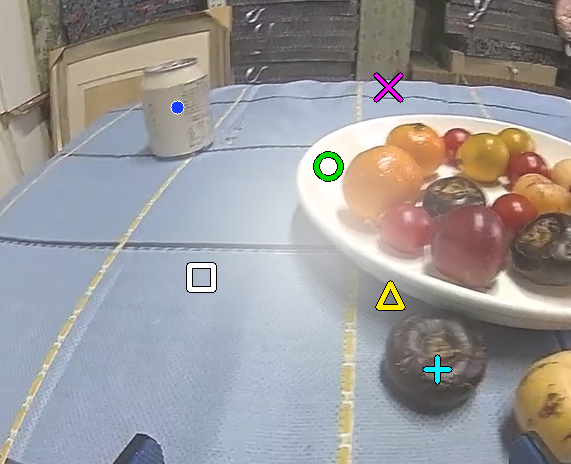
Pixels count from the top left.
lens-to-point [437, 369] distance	6.0 inches.
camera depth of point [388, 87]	22.4 inches.
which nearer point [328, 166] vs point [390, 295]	Point [390, 295].
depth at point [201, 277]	9.8 inches.
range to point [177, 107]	15.1 inches.
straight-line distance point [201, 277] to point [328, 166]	4.5 inches.
